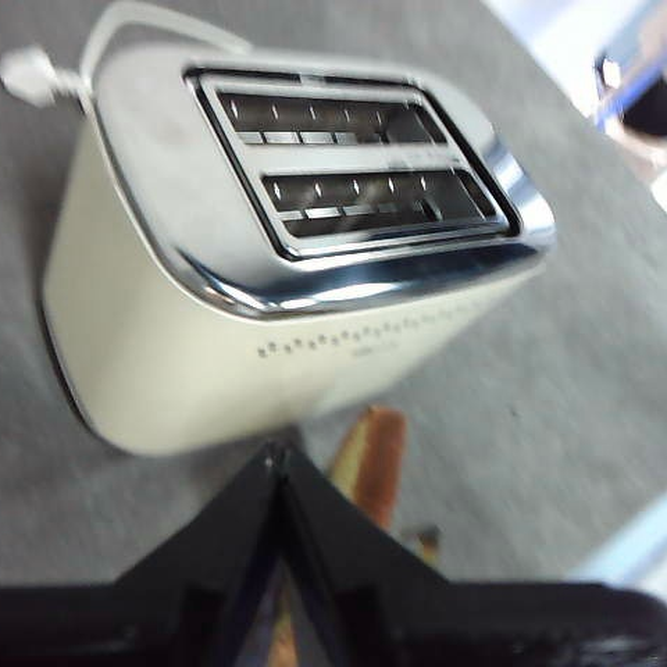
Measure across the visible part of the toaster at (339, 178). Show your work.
Real size: about 27.1 cm
Edges: (52, 251), (498, 139)
Apparent size = sqrt((498 - 52)^2 + (251 - 139)^2) = 460 px
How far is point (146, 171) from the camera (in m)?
0.247
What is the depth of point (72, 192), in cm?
30.9
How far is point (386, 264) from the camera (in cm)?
27.7
